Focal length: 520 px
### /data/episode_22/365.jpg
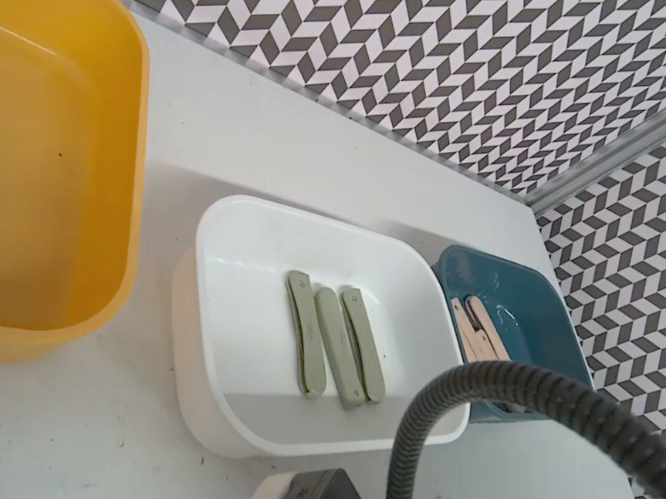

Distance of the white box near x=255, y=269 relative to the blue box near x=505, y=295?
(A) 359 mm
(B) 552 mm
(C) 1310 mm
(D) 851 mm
A

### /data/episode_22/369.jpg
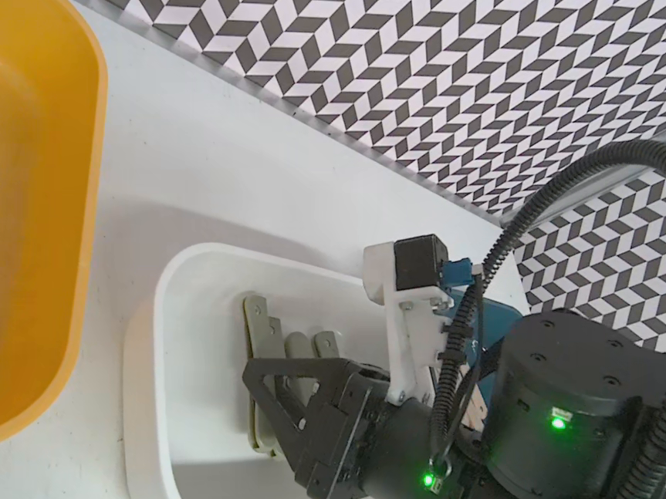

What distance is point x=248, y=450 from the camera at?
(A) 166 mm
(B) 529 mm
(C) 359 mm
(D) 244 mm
C

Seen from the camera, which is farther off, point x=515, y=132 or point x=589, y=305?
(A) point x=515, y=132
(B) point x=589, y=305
B

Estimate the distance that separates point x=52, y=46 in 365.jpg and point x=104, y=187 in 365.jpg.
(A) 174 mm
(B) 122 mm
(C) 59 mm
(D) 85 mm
B

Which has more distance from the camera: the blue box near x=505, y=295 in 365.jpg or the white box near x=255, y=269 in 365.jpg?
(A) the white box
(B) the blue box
B

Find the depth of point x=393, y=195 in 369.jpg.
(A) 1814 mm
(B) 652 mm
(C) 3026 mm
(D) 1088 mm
B

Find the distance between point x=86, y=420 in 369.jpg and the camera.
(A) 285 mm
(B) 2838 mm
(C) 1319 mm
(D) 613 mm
A

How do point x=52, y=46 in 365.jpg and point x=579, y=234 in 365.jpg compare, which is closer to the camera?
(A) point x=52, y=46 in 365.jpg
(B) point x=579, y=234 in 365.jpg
A

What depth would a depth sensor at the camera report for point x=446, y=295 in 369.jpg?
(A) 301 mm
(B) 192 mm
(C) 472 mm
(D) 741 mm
A

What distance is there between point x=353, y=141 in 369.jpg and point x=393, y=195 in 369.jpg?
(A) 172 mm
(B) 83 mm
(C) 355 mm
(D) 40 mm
B

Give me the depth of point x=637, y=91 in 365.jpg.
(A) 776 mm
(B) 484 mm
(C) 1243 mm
A

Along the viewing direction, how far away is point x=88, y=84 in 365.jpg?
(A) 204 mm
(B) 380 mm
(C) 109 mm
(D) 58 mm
B

